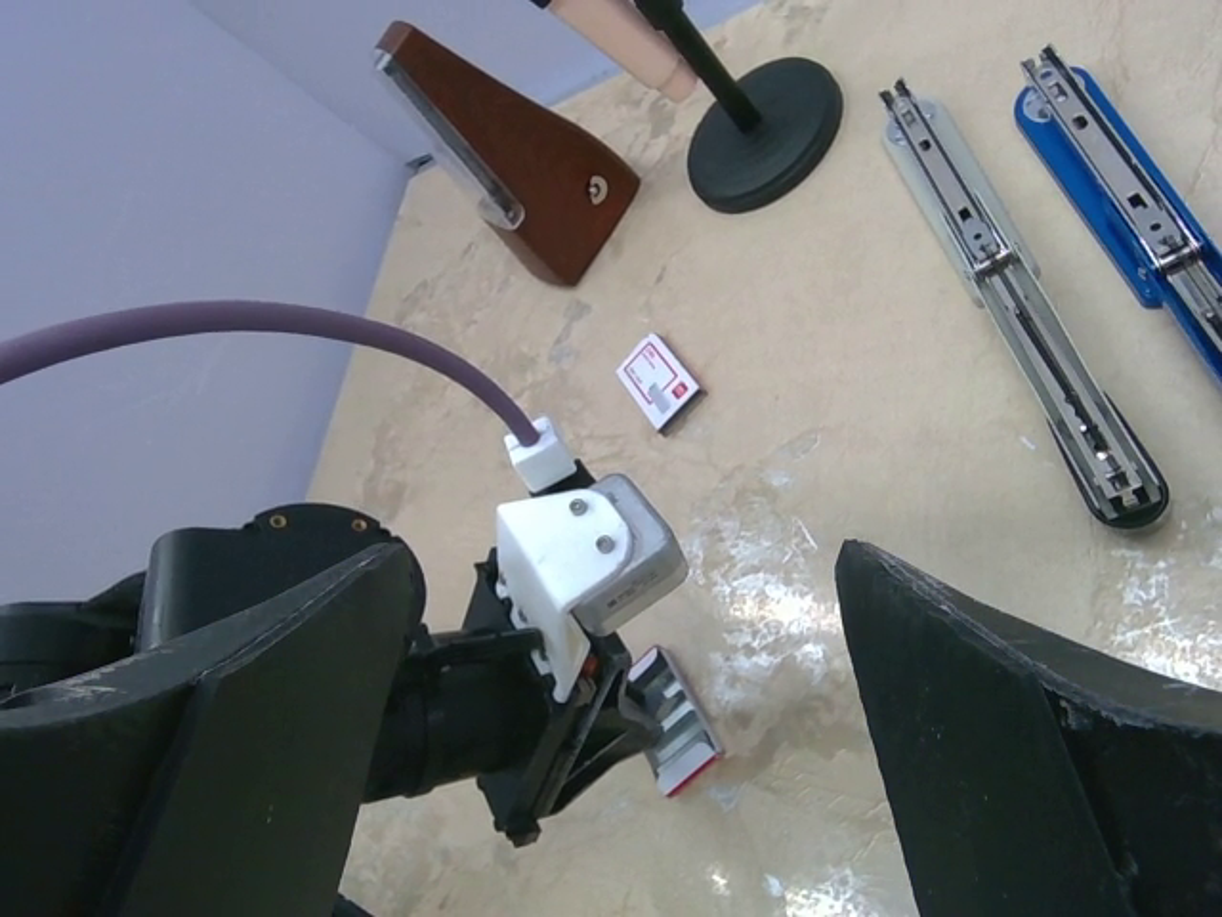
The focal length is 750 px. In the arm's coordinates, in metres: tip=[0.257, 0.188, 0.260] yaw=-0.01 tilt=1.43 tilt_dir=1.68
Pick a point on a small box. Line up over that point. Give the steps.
Small box: pixel (659, 383)
Going straight down, the gripper lands at: (998, 729)
Gap right in the picture ≈ -0.151 m
Gap up in the picture ≈ 0.230 m
Picture right, in the arm's axes = (cos(yaw), sin(yaw)) = (cos(-0.01), sin(-0.01)) = (1.000, -0.010)
Picture up, in the arm's axes = (-sin(yaw), cos(yaw)) = (0.010, 1.000)
Move = gap right * picture right + gap up * picture up = -0.151 * (1.000, -0.010) + 0.230 * (0.010, 1.000) = (-0.149, 0.232) m
Goal = tip + move = (0.257, 0.188) + (-0.149, 0.232) = (0.108, 0.420) m
Length of the move = sqrt((-0.149)^2 + 0.232^2) = 0.276 m
Lined up before the move (within 0.02 m)? 0.276 >= 0.02, so no
